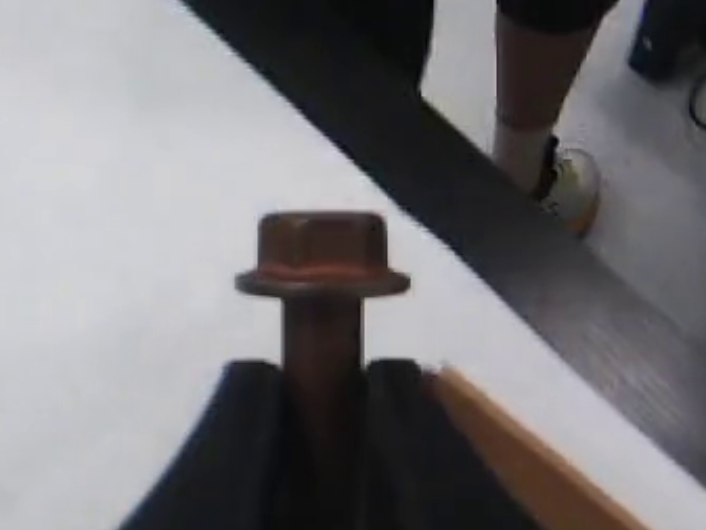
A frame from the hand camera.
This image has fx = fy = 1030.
is the copper-coloured flanged bolt at (x=323, y=260) behind pixel (x=32, y=422) depth-wise
Answer in JSON. Answer: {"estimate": false}
depth check: pixel (x=221, y=36) beyond pixel (x=168, y=241)? Answer in JSON. Answer: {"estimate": true}
I'd like the distance from the camera to pixel (x=49, y=84). I need it in cm. No need to be exact. Answer in JSON. Answer: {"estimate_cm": 55}
